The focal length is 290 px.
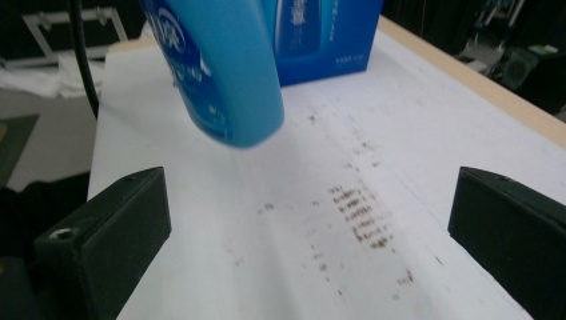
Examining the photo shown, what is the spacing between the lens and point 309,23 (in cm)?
36.7

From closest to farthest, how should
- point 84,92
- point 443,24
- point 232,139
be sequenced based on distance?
1. point 232,139
2. point 84,92
3. point 443,24

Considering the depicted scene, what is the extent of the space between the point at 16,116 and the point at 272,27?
184.4 cm

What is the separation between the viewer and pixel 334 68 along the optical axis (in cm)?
43.0

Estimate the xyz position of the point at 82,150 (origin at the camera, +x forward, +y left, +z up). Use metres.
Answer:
(1.351, 0.940, 0.045)

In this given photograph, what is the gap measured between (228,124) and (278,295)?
5.56 inches

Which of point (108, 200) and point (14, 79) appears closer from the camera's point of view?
point (108, 200)

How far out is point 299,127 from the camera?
1.171 feet

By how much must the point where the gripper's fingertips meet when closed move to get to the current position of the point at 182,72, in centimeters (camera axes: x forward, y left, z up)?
(1.9, 5.4, 4.6)

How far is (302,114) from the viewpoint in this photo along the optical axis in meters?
0.376

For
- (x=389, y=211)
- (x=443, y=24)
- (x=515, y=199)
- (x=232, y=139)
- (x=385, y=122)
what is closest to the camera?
(x=515, y=199)

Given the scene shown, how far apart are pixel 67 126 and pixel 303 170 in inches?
64.53

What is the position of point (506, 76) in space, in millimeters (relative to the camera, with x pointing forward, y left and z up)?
(1234, -960, 356)

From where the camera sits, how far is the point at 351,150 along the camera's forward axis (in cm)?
32.8

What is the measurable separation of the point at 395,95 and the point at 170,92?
0.321 meters

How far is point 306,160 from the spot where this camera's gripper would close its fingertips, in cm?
20.4

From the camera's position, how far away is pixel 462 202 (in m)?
0.087

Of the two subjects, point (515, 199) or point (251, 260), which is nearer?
point (515, 199)

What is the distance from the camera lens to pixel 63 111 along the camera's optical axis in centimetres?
156.9

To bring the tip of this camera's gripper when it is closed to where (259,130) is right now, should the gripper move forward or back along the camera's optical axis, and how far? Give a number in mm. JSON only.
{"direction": "forward", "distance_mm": 41}

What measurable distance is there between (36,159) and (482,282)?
5.511 ft

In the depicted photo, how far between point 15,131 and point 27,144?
0.540 feet

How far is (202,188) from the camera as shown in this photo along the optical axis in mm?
290

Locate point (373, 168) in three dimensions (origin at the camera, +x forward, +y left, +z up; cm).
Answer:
(30.8, -9.6, -1.0)

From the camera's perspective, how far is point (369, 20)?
39.4 centimetres

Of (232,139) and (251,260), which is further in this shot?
(251,260)

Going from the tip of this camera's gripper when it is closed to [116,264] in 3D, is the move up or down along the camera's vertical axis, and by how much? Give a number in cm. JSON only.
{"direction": "down", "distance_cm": 1.7}
